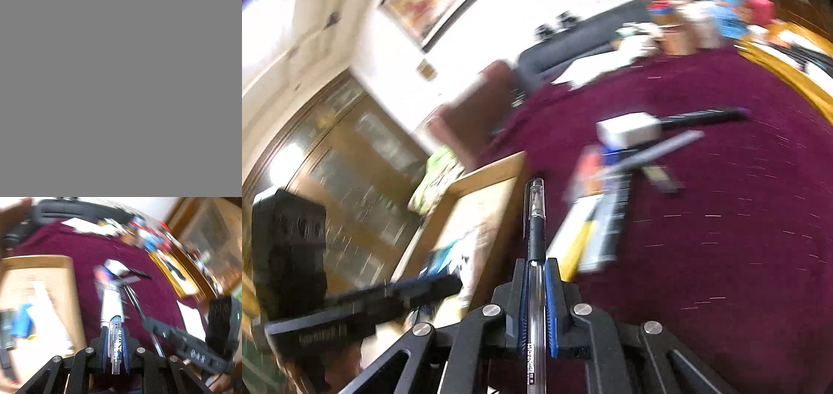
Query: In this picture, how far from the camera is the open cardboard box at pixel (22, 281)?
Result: approx. 7.1 inches
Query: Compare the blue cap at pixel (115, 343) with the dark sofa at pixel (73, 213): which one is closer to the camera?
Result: the blue cap
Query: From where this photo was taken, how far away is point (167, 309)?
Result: approx. 14.7 inches
